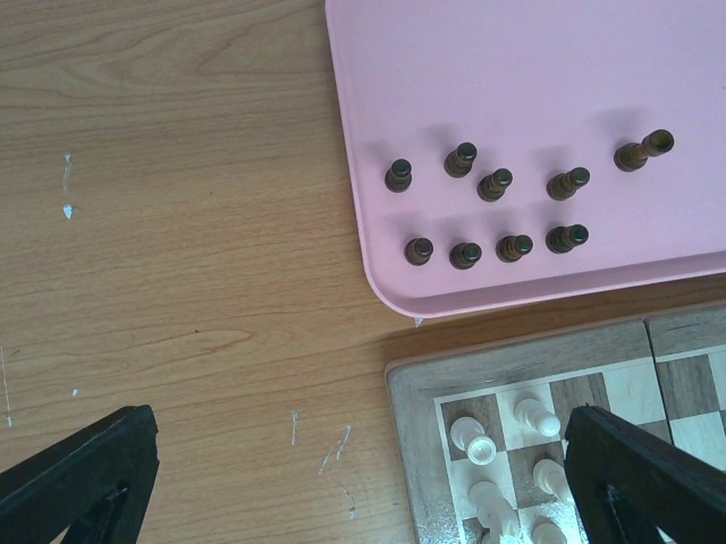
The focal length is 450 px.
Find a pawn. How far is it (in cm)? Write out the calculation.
Position in the image: (530, 413)
Opposite edges: (517, 405), (559, 428)
Size in the image = √((559 - 517)² + (428 - 405)²) = 48 px
Physical size ≈ 2.5 cm
Distance from the camera = focal length × physical size / size in the image = 450 × 2.5 / 48 = 23.4 cm
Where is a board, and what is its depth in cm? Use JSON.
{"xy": [606, 367], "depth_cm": 23.5}
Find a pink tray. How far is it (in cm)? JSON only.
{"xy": [548, 84], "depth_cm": 27.0}
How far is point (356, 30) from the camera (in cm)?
27.2
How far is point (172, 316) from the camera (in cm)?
26.0
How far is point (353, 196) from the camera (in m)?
0.27
